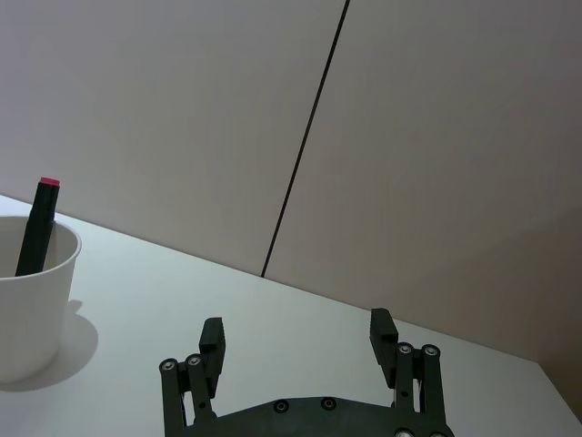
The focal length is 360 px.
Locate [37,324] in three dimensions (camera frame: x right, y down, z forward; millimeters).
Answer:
(-191, 80, 270)

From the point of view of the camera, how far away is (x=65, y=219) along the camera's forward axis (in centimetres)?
50.3

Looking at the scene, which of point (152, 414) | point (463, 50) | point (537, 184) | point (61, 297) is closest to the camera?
point (61, 297)

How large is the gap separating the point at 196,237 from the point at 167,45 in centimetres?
24.9

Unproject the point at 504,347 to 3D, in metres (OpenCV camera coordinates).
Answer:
(0.324, 0.192, 0.531)

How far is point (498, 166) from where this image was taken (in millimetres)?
425

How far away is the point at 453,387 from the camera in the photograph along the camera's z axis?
0.442 metres

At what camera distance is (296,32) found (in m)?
0.395

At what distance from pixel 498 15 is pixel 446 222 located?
0.235m

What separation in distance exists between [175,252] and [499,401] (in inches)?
18.36

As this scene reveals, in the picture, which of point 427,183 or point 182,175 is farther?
point 182,175

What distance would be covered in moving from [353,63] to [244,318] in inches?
12.81

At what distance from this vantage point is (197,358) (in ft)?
0.461

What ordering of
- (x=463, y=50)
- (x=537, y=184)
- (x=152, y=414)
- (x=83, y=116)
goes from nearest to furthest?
1. (x=152, y=414)
2. (x=463, y=50)
3. (x=537, y=184)
4. (x=83, y=116)

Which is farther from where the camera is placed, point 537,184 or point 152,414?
point 537,184

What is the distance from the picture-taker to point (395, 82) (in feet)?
1.321

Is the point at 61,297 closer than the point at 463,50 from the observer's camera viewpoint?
Yes

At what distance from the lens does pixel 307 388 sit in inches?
14.87

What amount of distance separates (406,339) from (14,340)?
0.442 meters

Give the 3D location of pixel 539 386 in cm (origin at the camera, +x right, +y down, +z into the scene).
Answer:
(34.6, 23.0, 48.8)

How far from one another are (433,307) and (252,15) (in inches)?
17.68

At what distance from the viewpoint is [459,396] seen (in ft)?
1.414

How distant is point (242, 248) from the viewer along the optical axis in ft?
1.688
